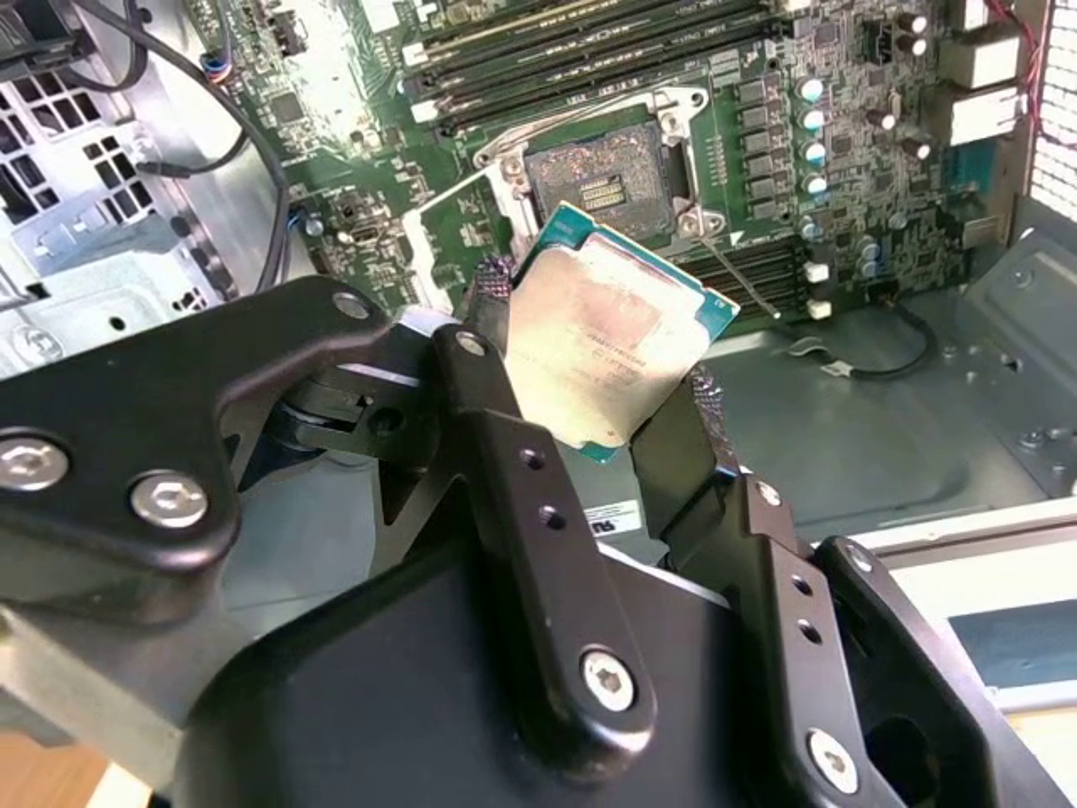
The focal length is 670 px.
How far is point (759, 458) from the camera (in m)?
0.273
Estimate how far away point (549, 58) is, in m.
0.268
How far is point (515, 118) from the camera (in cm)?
28.2
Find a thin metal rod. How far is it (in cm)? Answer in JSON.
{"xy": [741, 276], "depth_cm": 30.3}
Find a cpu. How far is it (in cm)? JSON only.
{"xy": [615, 337], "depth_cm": 14.0}
